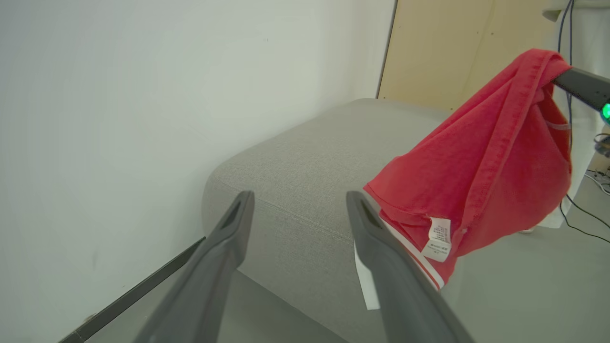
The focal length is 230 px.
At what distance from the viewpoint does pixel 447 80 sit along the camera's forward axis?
5.201 ft

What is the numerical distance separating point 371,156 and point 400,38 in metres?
1.426

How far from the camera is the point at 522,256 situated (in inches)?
29.33

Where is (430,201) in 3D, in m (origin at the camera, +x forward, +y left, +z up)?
(0.258, -0.141, -0.041)

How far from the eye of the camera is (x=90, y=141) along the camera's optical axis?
393 millimetres

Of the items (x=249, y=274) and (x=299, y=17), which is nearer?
(x=249, y=274)

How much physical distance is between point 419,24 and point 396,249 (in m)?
1.870

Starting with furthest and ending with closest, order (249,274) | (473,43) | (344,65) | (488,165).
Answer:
(473,43)
(344,65)
(249,274)
(488,165)

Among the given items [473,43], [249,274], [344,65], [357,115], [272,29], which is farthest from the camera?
[473,43]

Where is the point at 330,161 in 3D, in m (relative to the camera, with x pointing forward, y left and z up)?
(0.519, -0.058, 0.008)

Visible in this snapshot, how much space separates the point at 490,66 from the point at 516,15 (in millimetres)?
300

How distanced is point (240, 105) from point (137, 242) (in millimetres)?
432

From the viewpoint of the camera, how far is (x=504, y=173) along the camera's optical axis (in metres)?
0.230

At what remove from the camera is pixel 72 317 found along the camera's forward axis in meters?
0.449

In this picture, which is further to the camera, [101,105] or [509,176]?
[101,105]

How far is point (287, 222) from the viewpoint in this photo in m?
0.415

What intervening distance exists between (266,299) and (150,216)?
354 millimetres

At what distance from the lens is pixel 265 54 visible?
67.8 cm

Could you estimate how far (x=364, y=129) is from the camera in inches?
28.12

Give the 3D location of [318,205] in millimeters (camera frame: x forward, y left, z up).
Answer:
(415, -25, -72)

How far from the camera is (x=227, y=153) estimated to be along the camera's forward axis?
2.244 ft

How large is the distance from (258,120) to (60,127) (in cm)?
47.2

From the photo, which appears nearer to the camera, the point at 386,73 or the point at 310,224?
the point at 310,224
